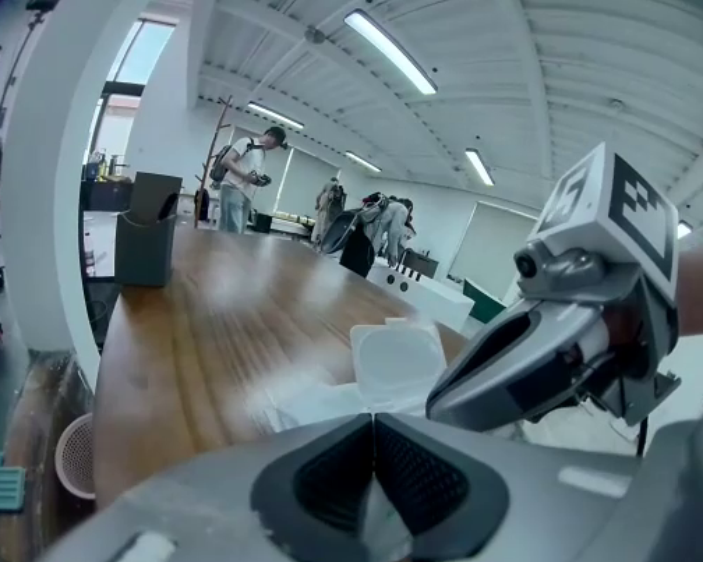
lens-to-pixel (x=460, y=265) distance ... 4.44 metres.
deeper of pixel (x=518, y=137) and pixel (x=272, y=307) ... Pixel (x=518, y=137).
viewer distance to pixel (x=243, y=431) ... 0.12 metres.
